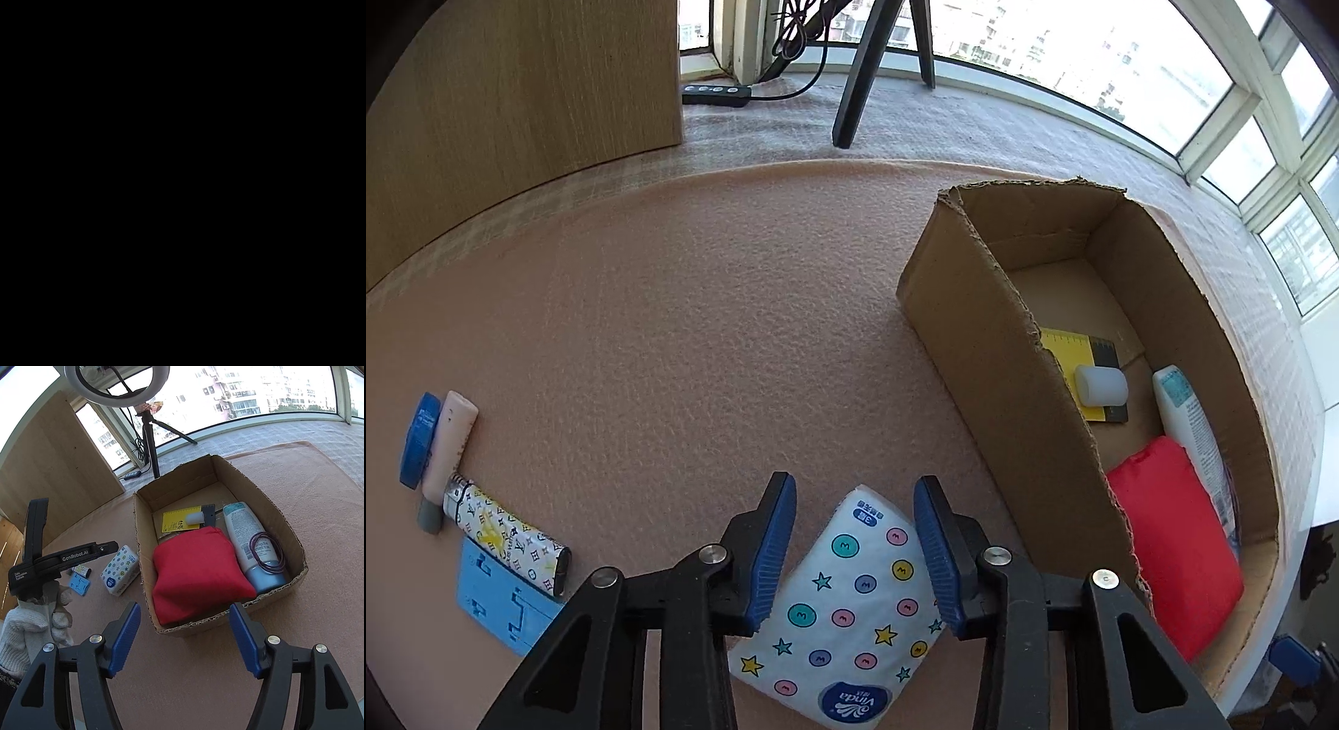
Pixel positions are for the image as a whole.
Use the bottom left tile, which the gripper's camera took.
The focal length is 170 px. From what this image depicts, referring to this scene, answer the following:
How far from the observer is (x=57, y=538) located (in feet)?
1.854

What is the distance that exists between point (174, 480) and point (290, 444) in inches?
12.82

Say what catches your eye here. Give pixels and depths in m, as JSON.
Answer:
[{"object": "open cardboard box", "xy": [281, 517], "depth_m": 0.167}, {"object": "yellow card", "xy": [180, 522], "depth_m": 0.298}, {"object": "pinkish mat", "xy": [309, 604], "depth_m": 0.158}, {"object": "red fabric pouch", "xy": [197, 576], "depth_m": 0.173}, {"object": "small white cap", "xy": [194, 519], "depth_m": 0.275}]

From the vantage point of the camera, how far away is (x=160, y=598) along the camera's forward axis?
0.175 m

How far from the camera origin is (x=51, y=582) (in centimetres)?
18.0

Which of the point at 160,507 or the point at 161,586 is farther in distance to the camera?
the point at 160,507

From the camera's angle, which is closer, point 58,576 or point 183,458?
point 58,576

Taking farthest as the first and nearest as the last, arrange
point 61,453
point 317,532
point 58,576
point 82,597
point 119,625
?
point 61,453 → point 82,597 → point 317,532 → point 58,576 → point 119,625

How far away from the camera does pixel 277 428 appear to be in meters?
0.391

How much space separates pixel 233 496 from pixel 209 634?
22.5 centimetres

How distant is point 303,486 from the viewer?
9.68 inches

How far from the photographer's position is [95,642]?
0.214 ft

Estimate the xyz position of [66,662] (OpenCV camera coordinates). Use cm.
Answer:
(-5.3, 5.1, 5.3)

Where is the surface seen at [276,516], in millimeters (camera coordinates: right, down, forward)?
(109, -38, 177)

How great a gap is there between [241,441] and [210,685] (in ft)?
1.786

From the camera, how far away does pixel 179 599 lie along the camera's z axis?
17.1 centimetres

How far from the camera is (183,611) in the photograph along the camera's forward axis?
0.169m

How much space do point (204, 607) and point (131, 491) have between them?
1.352 ft
